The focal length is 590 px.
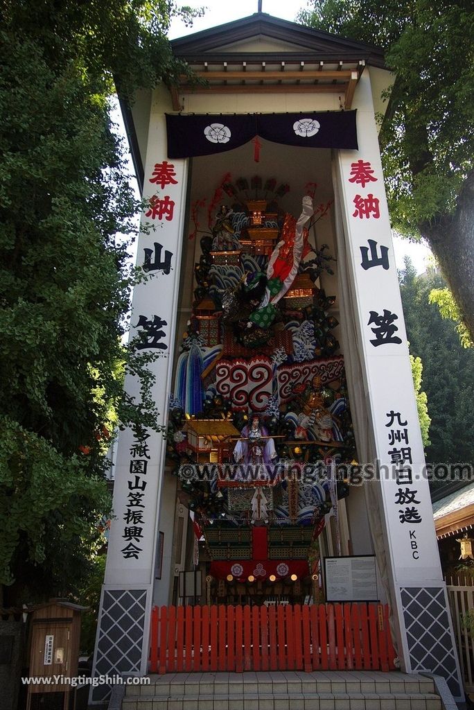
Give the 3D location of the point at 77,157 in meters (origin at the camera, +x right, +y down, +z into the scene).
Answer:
(-1.41, -1.75, 5.20)

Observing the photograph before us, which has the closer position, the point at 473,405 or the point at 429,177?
the point at 429,177

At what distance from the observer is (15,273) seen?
5.26m

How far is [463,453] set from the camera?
17438 mm

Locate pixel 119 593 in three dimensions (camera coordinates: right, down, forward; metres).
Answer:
(-1.18, 2.39, 5.89)

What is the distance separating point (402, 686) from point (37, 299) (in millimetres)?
4716

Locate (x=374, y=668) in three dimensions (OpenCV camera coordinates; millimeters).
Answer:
(1382, 3151, 5906)

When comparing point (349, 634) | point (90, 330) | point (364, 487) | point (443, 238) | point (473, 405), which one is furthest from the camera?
point (473, 405)

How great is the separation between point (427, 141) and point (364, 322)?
12.1 feet

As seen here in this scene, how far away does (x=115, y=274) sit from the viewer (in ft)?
16.9

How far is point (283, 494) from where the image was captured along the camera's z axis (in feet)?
31.7

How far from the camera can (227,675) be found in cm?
571

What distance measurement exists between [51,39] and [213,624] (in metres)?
6.36

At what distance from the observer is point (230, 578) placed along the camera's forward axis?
9383 millimetres

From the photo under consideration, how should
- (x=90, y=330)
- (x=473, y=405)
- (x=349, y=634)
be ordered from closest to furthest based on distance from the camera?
(x=90, y=330), (x=349, y=634), (x=473, y=405)

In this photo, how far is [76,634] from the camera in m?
5.40

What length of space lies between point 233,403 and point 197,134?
420cm

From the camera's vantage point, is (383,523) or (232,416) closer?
(383,523)

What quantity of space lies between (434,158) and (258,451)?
5258mm

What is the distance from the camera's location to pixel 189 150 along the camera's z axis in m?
8.15

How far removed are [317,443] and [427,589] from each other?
3561mm

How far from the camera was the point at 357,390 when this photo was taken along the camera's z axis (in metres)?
7.50

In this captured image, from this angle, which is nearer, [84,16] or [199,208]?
[84,16]
